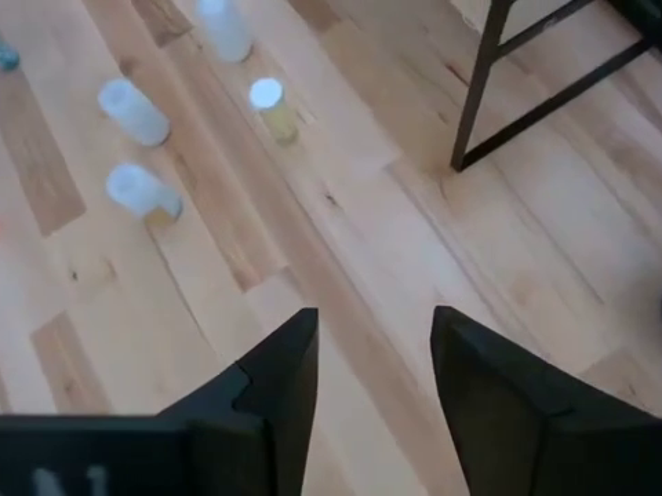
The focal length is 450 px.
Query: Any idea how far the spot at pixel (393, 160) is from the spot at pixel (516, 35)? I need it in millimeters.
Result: The distance is about 157 millimeters.
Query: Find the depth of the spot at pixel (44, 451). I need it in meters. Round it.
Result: Depth: 0.03 meters.
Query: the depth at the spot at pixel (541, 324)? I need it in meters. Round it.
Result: Around 0.33 meters.
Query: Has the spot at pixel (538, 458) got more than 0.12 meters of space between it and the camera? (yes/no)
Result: no
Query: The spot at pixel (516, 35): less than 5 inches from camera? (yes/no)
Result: no
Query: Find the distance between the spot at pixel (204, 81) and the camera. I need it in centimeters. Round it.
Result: Looks like 43 centimeters.
